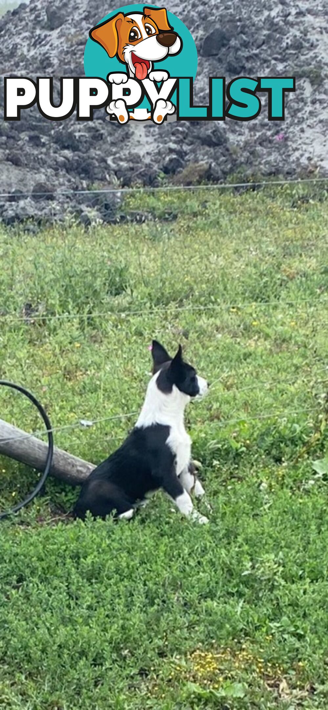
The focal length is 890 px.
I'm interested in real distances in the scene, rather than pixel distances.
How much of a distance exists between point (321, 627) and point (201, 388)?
1.75 m

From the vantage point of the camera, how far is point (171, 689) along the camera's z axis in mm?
3850

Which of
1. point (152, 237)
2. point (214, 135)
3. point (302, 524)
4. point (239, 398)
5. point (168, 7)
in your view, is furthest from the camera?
point (168, 7)

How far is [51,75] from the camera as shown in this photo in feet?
60.3

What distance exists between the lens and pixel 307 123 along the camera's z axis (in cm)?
1727

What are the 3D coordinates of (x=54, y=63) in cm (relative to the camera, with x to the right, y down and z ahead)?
(-237, -628, 1917)

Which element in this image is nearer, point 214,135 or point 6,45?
point 214,135

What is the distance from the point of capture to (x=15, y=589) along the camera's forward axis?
15.4 ft

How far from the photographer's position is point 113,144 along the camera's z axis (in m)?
16.7

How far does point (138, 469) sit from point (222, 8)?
16577 millimetres

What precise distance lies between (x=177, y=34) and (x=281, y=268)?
10583 millimetres

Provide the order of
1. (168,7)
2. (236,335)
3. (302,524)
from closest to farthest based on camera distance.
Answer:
(302,524) < (236,335) < (168,7)

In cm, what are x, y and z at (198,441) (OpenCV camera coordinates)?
(24, 61, 623)

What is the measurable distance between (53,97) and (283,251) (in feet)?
28.9

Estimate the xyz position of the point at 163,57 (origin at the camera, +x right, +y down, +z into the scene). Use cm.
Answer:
(-2, -560, 1675)

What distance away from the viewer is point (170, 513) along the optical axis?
5.29 m

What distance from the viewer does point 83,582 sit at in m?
4.55

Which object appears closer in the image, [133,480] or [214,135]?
[133,480]

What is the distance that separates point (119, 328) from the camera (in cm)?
849

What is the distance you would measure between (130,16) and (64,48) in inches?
91.3

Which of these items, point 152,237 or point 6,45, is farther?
point 6,45

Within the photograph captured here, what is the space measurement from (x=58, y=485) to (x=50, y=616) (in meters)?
1.67

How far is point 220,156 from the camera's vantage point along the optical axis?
1596cm
